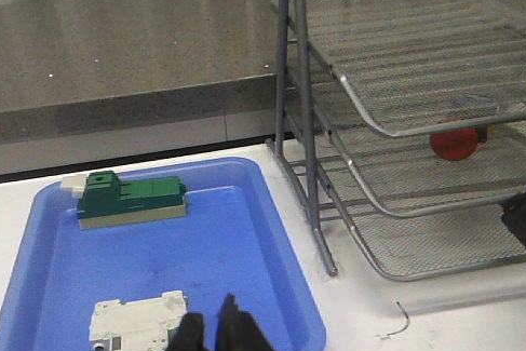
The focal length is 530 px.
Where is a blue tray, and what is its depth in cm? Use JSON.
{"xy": [231, 247], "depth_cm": 53.7}
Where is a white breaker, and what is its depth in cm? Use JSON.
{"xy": [130, 334], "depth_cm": 40.5}
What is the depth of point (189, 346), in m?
0.103
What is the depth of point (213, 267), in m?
0.515
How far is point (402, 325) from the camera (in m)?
0.437
